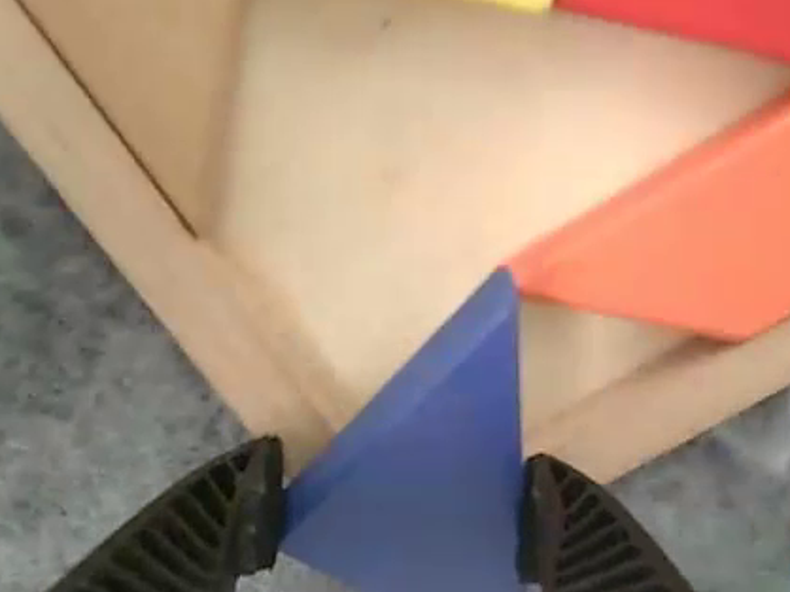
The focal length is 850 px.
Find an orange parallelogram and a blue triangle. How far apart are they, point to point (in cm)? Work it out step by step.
Orange parallelogram: pixel (739, 237), depth ~ 11.0 cm
Blue triangle: pixel (437, 447), depth ~ 10.9 cm
Offset across the image ~ 4.7 cm
Depth offset = 11.0 - 10.9 = 0.1 cm
Total distance = sqrt(offset across the image**2 + depth offset**2) = sqrt(4.7**2 + 0.1**2) = 4.7 cm
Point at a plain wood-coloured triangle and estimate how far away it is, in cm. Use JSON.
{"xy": [116, 12], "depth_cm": 9.9}
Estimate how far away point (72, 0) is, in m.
0.099
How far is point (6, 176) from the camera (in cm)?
11.4
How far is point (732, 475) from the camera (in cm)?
13.1
